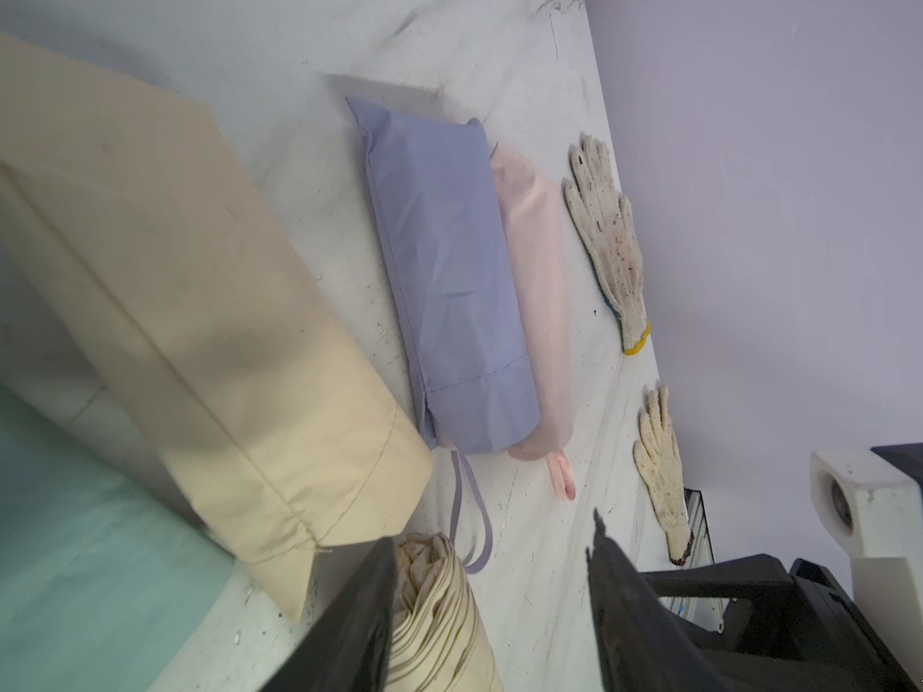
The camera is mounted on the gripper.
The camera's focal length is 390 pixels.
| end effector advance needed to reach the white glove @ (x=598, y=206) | 36.2 cm |
